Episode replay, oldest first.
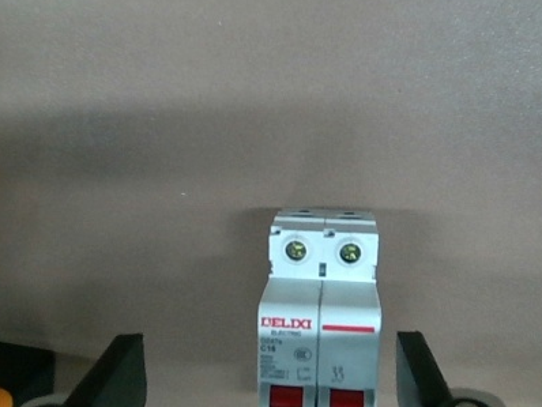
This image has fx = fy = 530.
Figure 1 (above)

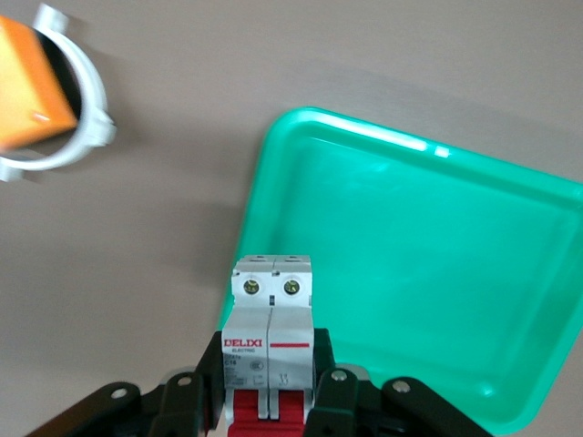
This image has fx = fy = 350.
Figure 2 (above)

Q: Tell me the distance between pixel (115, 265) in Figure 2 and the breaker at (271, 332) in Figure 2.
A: Roughly 26.4 cm.
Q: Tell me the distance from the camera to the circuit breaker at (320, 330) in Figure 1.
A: Estimated at 15.8 cm.
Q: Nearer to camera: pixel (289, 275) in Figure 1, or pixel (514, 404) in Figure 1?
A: Pixel (289, 275) in Figure 1 is closer to the camera.
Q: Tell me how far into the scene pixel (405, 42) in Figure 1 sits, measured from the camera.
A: 19.1 cm, roughly.
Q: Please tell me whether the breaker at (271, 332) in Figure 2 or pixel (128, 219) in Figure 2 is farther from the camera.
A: Pixel (128, 219) in Figure 2 lies farther out.
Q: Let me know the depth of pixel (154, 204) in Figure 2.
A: 33.2 cm.
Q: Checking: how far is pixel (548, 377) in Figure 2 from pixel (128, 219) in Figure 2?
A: Approximately 43.4 cm.
